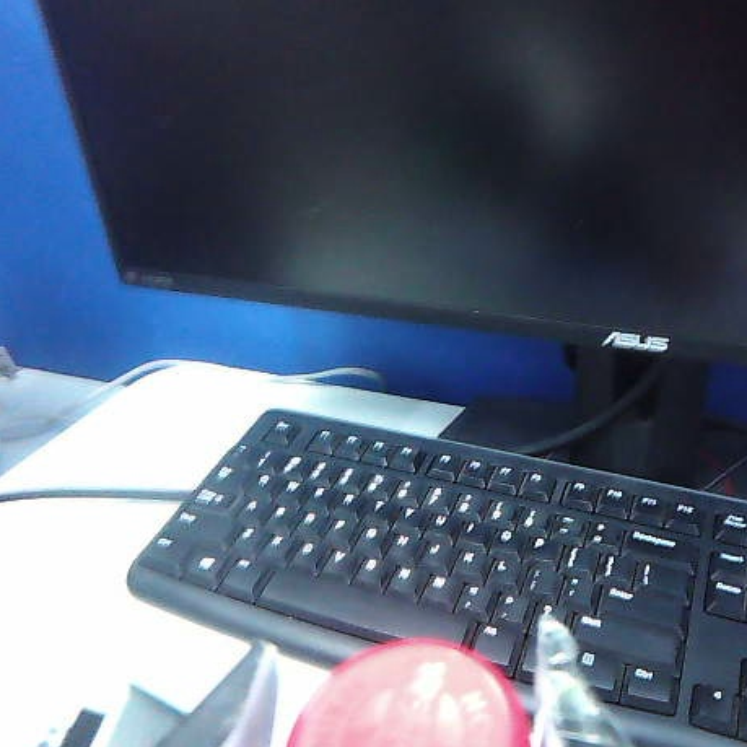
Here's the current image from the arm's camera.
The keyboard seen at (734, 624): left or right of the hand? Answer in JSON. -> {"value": "right"}
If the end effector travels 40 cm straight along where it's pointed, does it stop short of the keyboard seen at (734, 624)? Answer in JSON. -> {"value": false}
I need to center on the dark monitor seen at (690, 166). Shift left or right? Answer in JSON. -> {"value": "right"}
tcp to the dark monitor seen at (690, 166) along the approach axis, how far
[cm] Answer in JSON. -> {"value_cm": 25.0}
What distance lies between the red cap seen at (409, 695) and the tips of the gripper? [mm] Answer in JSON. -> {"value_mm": 7}
